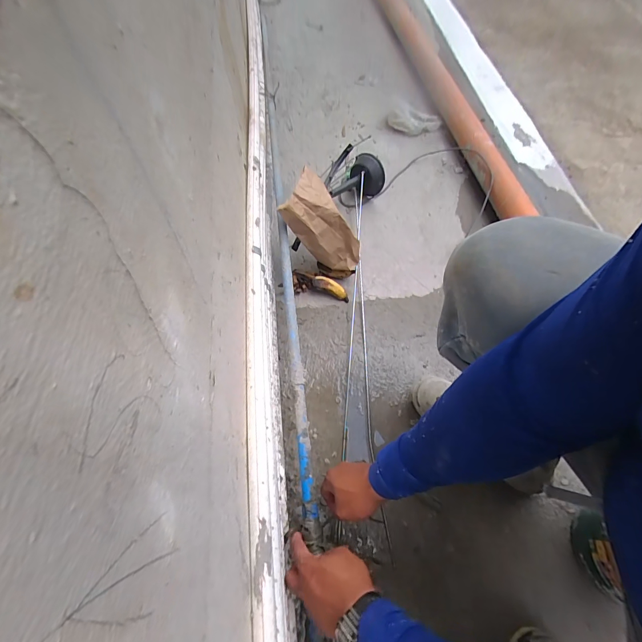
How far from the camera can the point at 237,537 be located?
35.1 cm

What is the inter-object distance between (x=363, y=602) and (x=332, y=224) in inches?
25.56

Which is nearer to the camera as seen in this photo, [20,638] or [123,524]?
[20,638]

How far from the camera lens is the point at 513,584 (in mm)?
594

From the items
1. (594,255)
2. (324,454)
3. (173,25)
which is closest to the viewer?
(173,25)

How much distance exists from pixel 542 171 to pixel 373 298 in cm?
77.5

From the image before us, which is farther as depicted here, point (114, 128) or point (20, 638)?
point (114, 128)

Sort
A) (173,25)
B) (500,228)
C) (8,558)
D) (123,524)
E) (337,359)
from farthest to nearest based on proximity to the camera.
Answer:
1. (337,359)
2. (500,228)
3. (173,25)
4. (123,524)
5. (8,558)

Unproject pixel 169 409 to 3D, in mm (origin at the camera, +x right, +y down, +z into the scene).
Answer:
(-90, 53, 201)

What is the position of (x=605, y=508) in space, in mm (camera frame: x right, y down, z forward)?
(272, 179, 326)

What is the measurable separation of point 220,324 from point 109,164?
232 mm

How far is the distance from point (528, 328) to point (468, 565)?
52.1 centimetres

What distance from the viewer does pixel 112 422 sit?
13.6 centimetres

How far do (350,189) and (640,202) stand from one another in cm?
119.5

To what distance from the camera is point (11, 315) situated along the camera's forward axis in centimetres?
8.9

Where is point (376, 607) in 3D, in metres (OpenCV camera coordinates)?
(0.062, 0.318, 0.377)

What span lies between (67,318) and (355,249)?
73.5 centimetres

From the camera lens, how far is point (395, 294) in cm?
86.4

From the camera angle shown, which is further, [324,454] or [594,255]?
[324,454]

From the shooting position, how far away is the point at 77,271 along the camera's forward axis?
0.12m

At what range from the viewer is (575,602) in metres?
0.58

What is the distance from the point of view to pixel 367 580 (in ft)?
1.39

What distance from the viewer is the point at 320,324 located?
0.82 m
